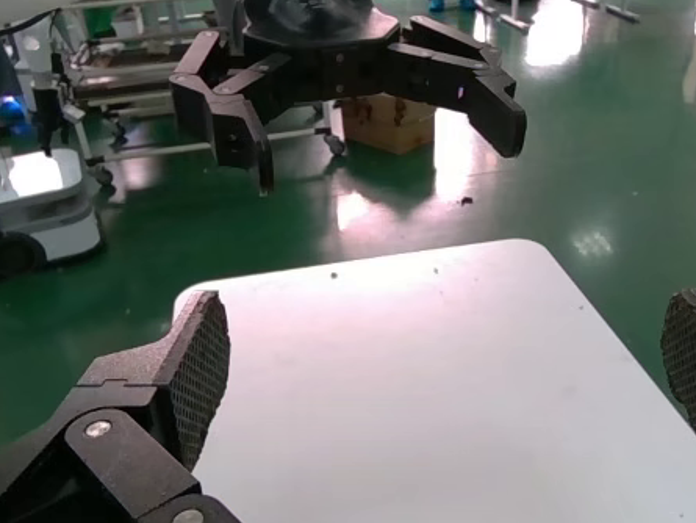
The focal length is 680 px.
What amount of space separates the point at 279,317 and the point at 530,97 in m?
3.166

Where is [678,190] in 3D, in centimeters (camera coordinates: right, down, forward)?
(134.0, -29.0, 267.4)

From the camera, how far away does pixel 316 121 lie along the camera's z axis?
344.3cm

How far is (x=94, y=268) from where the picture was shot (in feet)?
8.373

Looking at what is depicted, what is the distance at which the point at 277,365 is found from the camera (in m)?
0.891

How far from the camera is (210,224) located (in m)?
2.759

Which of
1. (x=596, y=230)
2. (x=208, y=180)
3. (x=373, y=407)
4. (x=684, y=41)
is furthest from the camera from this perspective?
(x=684, y=41)

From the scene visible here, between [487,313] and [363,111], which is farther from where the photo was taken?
[363,111]

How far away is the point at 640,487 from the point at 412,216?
80.02 inches

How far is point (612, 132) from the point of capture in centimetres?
323.7

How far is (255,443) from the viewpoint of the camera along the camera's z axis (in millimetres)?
779

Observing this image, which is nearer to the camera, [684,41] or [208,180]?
[208,180]

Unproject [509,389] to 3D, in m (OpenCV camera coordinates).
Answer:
(0.197, 0.155, 0.816)

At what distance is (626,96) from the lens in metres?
3.652

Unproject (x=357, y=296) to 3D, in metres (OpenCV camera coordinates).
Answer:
(0.015, 0.052, 1.007)

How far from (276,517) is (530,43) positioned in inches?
180.26

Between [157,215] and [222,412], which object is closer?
[222,412]

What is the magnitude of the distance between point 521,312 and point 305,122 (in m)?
2.683

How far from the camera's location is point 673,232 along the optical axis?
7.894 feet

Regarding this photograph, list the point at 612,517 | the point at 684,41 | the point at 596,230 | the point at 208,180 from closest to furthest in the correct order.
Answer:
the point at 612,517 < the point at 596,230 < the point at 208,180 < the point at 684,41

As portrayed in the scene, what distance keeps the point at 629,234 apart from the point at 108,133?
8.403 feet

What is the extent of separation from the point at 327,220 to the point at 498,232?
2.200 feet

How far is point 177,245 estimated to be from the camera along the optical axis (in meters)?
2.635
